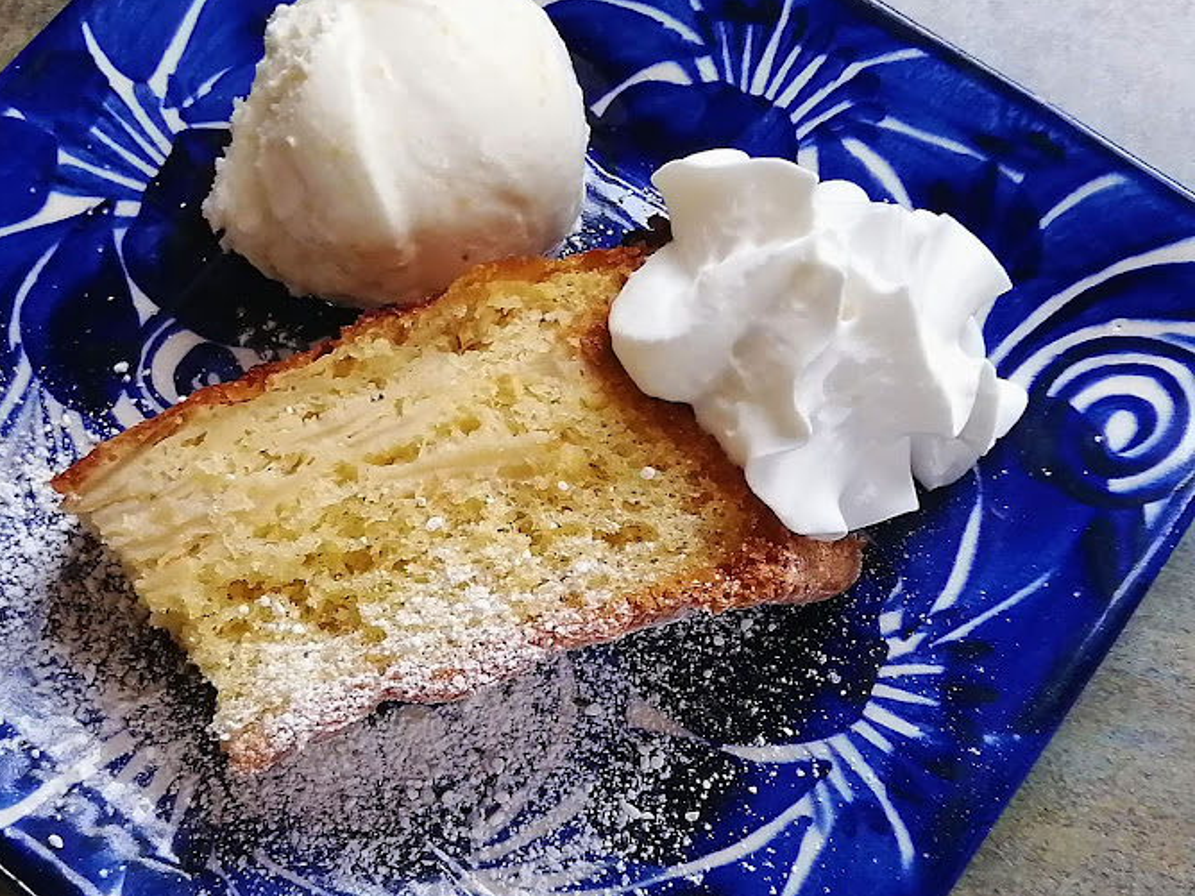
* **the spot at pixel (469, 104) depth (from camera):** 29.5 cm.
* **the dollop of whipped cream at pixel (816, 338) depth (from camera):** 27.6 cm.
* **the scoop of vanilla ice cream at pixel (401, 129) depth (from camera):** 29.4 cm.
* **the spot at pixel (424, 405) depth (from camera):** 28.7 cm.
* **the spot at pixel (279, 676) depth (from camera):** 28.2 cm.
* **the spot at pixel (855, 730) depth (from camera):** 30.8 cm.
